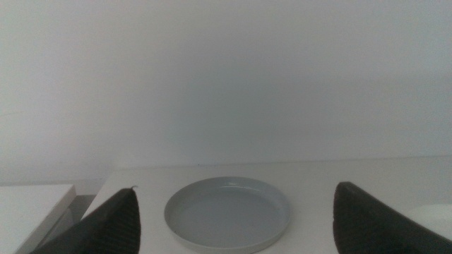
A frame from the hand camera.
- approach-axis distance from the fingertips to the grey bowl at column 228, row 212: 30.2 centimeters.
